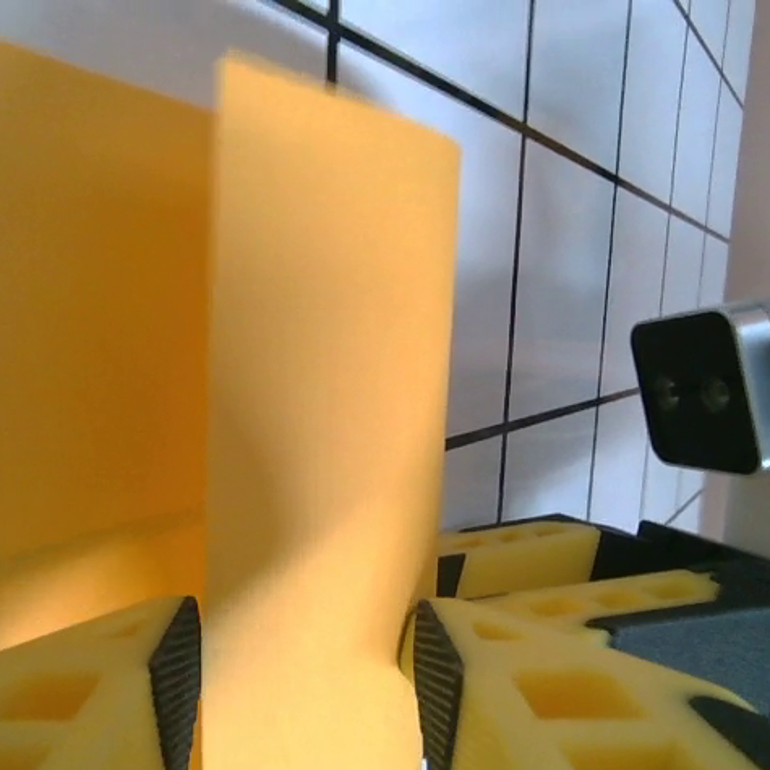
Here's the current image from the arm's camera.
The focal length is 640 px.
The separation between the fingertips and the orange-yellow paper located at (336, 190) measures 3 in.
